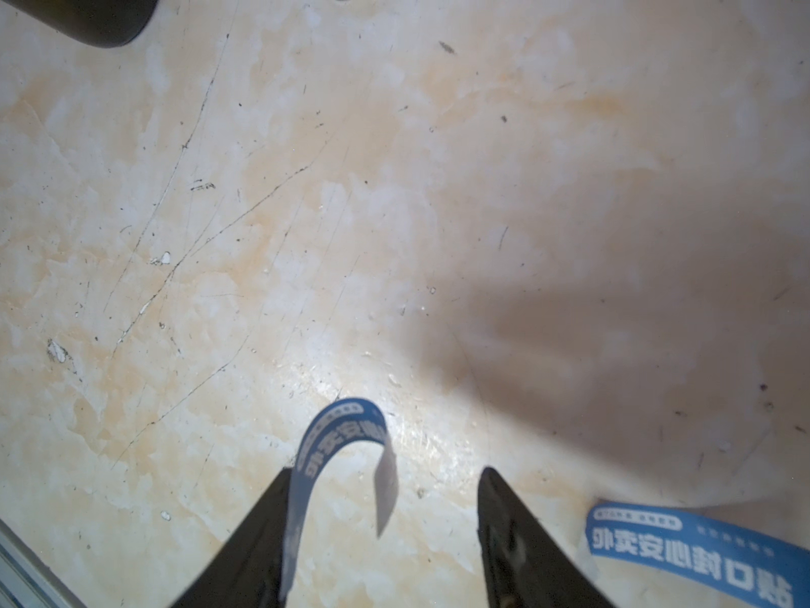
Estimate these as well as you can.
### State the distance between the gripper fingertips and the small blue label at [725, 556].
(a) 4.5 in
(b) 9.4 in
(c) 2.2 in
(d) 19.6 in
(a) 4.5 in

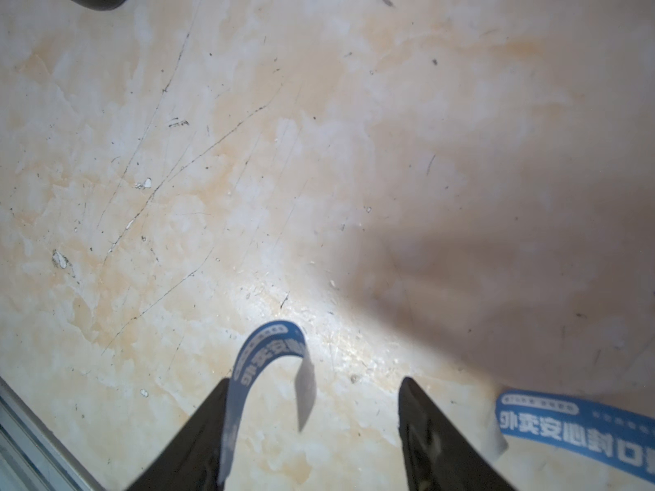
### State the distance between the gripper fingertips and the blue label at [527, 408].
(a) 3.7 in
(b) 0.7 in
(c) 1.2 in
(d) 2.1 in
(a) 3.7 in

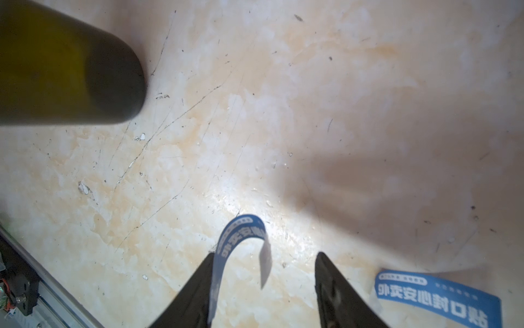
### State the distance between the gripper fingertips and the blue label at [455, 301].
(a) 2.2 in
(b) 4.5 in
(b) 4.5 in

